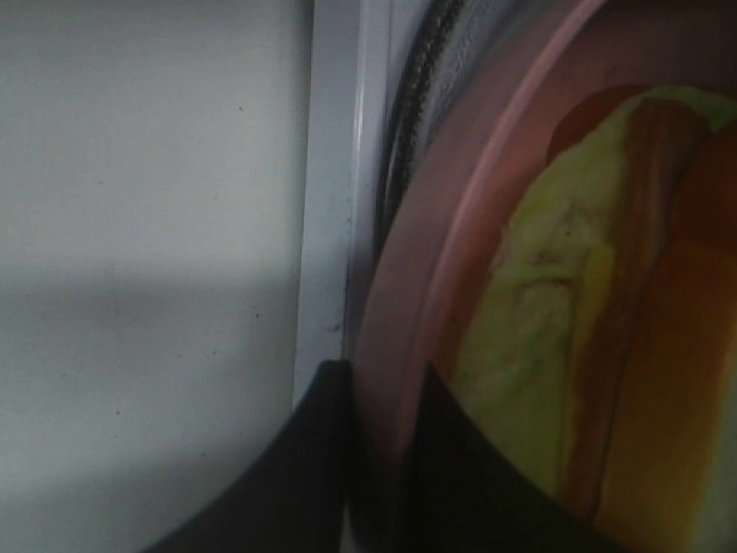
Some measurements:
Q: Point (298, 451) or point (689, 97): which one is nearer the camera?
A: point (298, 451)
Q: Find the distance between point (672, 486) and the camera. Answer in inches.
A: 6.1
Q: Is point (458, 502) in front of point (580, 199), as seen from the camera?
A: Yes.
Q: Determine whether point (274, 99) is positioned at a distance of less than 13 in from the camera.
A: Yes.
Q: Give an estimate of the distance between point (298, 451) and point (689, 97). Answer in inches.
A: 5.9
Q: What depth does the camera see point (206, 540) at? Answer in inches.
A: 2.5
